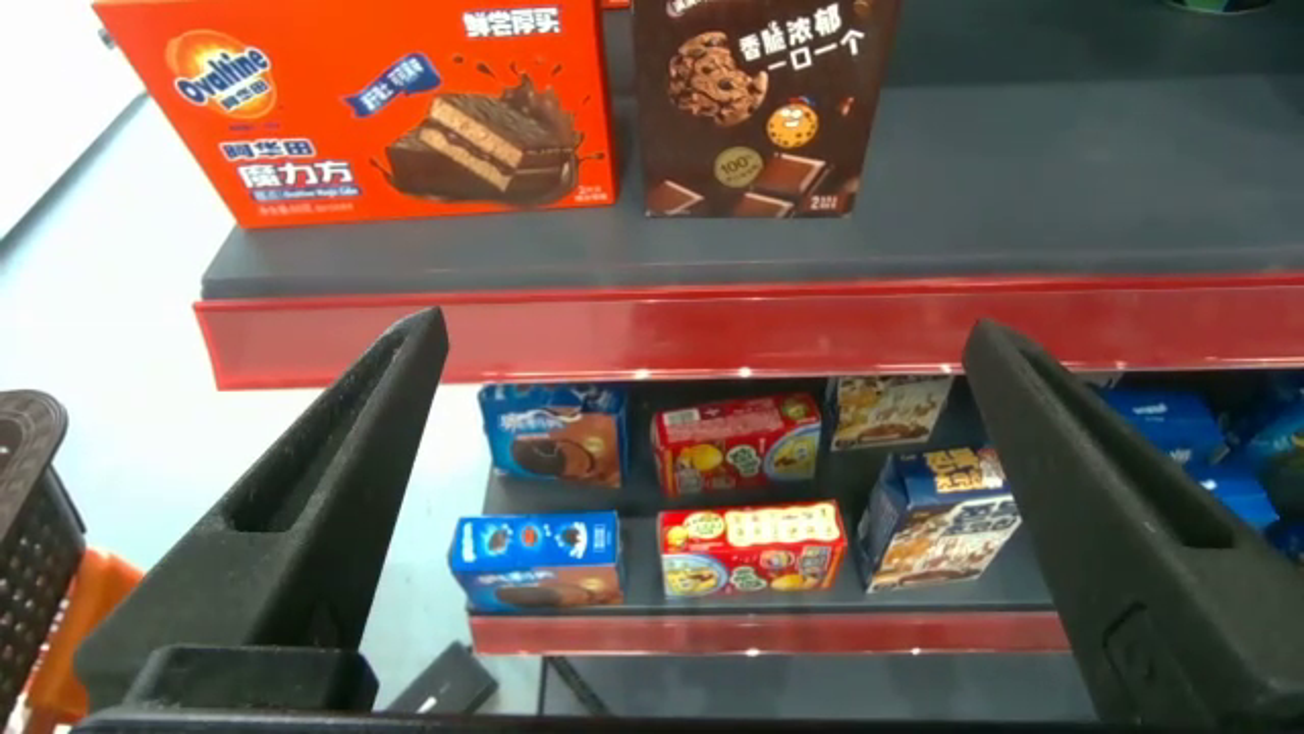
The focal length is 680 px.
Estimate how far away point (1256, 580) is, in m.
0.075
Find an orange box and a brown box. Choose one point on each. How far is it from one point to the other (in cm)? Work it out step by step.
Orange box: pixel (382, 109), depth ≈ 25.6 cm
Brown box: pixel (758, 68), depth ≈ 23.1 cm
Gap in the image plane ≈ 13.9 cm
Depth gap = 25.6 − 23.1 = 2.5 cm
Total distance = √(gap in the image plane² + depth gap²) = √(13.9² + 2.5²) = 14.1 cm
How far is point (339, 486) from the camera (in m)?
0.087
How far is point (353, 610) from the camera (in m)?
0.091
